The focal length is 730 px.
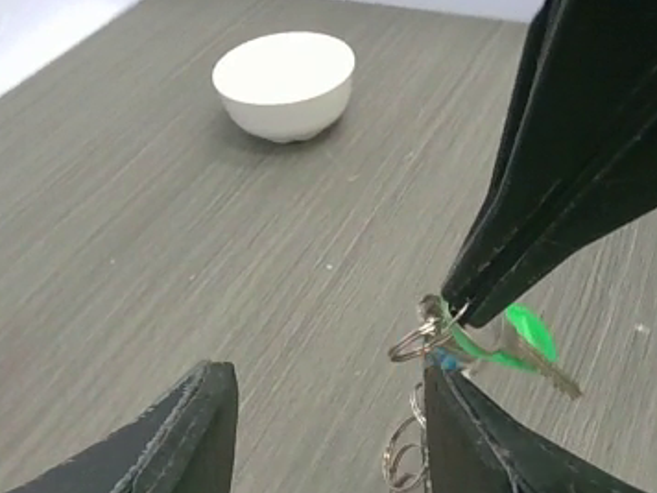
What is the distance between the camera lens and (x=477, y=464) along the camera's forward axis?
9.2 centimetres

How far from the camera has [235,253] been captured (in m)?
0.492

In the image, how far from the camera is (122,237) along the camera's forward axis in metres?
0.519

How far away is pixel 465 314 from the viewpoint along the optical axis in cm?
17.6

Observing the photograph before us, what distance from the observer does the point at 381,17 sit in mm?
740

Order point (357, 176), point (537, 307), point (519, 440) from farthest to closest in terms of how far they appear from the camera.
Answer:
point (357, 176), point (537, 307), point (519, 440)

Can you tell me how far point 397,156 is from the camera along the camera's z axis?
0.557 meters

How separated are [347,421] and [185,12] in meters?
0.570

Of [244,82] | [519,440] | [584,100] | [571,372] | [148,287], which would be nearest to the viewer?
[519,440]

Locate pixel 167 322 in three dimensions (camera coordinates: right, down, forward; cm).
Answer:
(-10.0, 4.7, 45.0)

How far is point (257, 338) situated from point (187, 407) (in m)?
0.319

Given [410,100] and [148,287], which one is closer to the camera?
[148,287]

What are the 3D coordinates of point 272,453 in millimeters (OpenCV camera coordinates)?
(-29, 107, 370)

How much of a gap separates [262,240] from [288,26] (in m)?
0.331

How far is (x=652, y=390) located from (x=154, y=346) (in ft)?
0.930

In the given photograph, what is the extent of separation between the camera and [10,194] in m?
0.574

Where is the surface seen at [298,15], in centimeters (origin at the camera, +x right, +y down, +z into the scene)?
(-3.1, -23.7, 76.4)

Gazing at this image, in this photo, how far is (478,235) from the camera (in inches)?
6.33

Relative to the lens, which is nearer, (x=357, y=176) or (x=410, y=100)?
(x=357, y=176)

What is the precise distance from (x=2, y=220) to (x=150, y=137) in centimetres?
13.6

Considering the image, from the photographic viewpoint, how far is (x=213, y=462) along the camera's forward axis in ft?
0.394

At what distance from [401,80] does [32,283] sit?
1.138ft

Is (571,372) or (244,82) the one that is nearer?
(571,372)
